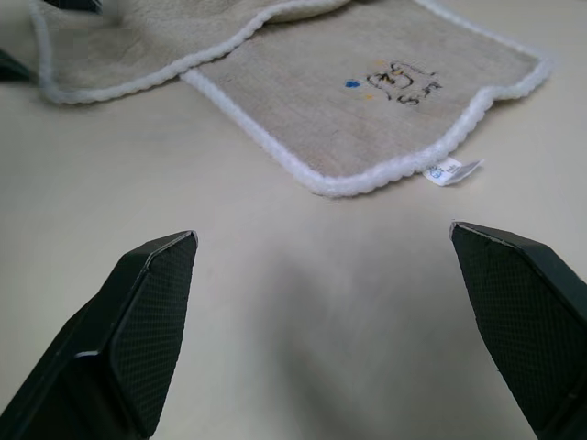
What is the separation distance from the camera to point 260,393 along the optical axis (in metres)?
0.13

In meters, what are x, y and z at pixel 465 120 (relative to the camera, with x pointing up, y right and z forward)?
(0.060, 0.108, 0.218)

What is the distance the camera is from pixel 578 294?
0.06m

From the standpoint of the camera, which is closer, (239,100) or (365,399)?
(365,399)

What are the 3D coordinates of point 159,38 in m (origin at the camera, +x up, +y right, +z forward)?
(0.144, -0.102, 0.283)

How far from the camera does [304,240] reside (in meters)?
0.17

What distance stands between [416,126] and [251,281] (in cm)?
14.0

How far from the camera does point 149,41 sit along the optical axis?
28.0cm

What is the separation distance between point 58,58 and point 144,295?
0.927 feet

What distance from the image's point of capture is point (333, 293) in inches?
6.01

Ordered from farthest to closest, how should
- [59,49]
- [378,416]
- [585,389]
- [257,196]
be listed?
[59,49] → [257,196] → [378,416] → [585,389]

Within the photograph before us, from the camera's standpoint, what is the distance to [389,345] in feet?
0.45

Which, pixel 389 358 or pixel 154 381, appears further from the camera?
pixel 389 358

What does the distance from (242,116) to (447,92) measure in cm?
13.7

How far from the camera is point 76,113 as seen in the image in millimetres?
232

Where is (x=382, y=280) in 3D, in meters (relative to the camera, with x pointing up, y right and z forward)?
(-0.026, 0.040, 0.155)

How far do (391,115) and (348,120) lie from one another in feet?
0.09

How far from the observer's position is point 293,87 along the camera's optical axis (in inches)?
9.67

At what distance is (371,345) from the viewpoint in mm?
139

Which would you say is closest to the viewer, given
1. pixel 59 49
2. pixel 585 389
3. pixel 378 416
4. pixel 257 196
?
pixel 585 389

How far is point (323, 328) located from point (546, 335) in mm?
89

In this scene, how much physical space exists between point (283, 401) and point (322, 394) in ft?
0.05

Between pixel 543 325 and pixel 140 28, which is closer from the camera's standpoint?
pixel 543 325
